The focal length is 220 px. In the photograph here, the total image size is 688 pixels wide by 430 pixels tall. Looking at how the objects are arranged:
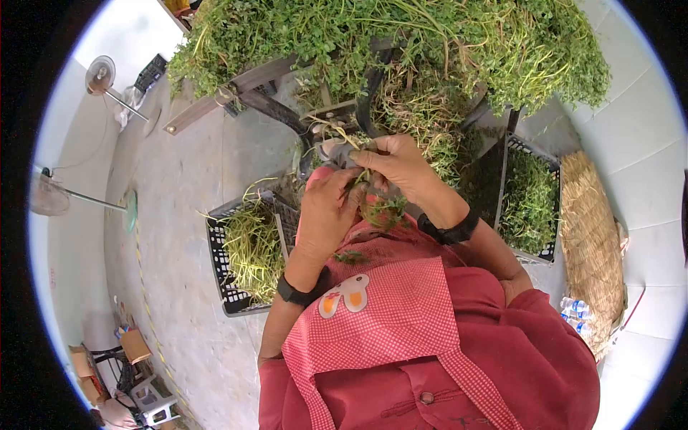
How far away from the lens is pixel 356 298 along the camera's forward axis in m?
0.23

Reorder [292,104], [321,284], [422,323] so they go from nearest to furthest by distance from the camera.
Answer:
1. [422,323]
2. [321,284]
3. [292,104]

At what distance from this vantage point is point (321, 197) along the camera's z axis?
0.26 meters

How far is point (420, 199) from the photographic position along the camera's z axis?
28.1 centimetres

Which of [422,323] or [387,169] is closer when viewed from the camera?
[422,323]

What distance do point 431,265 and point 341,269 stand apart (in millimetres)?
148

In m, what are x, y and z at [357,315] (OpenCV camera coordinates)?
(-0.007, 0.100, 0.213)

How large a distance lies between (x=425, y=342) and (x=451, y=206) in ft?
0.56

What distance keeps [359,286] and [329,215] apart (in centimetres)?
9.1

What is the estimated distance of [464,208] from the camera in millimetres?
275

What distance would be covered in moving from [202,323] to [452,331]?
1.44 m

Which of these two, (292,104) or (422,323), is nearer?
(422,323)

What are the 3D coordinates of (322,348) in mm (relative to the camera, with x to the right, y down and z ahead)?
(-41, 126, 187)

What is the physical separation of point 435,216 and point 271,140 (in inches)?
45.13

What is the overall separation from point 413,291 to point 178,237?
1.55m

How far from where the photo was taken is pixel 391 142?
0.28 meters

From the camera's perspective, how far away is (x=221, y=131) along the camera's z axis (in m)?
1.21

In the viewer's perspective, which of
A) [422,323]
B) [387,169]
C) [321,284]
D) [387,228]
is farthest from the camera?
[387,228]

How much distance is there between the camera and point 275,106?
1.680ft

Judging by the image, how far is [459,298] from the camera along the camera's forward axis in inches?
8.39

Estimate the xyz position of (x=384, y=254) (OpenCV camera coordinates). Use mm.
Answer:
(31, 54, 336)

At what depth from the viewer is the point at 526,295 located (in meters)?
0.22
